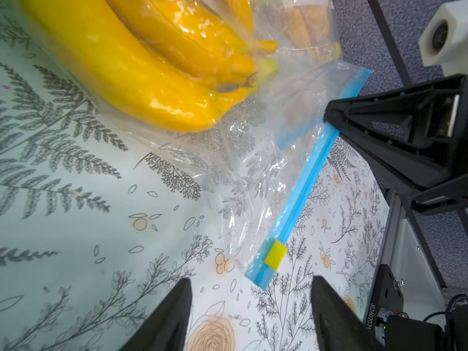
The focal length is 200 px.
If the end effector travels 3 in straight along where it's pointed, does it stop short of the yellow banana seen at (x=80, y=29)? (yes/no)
no
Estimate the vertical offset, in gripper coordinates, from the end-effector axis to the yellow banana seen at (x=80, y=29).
up: 4.0 in
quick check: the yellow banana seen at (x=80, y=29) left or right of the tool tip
left
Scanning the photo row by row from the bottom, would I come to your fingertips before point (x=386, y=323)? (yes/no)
no
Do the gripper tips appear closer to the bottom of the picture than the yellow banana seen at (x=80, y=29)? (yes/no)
yes
